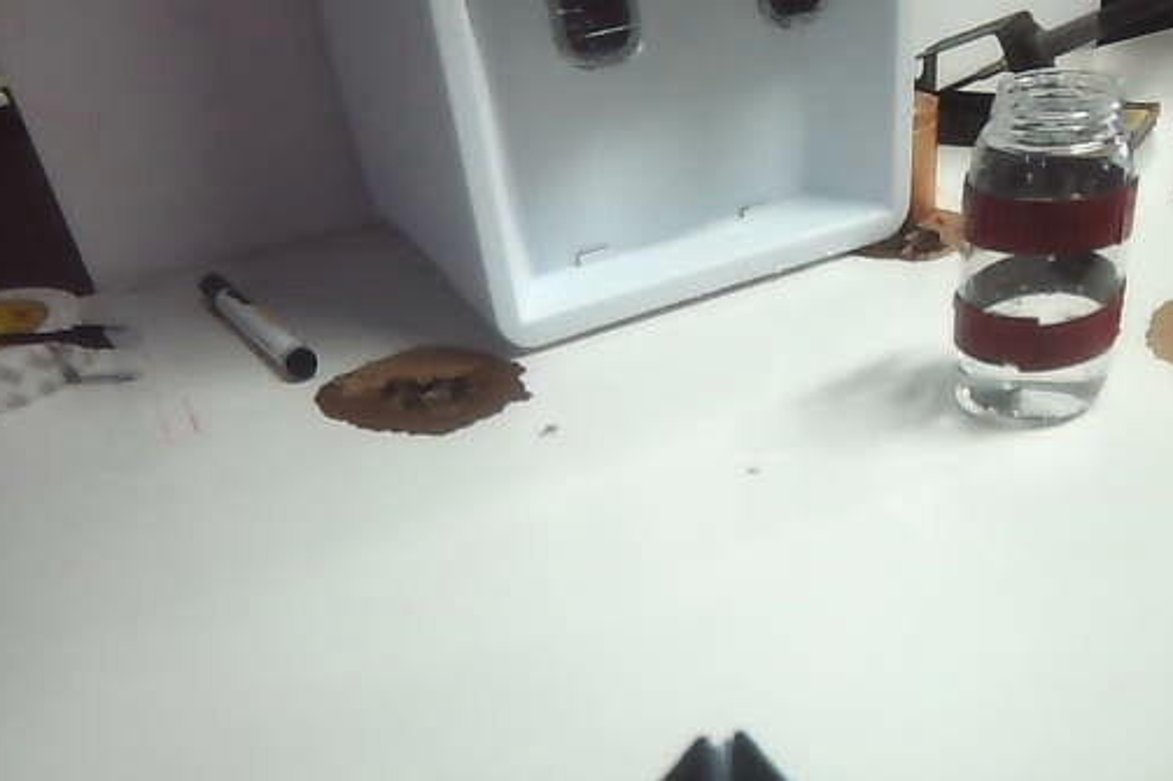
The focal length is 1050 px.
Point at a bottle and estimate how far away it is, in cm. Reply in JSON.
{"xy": [1052, 183], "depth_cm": 38.2}
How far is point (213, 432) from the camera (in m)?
0.500
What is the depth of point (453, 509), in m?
0.429
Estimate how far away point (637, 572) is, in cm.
38.6
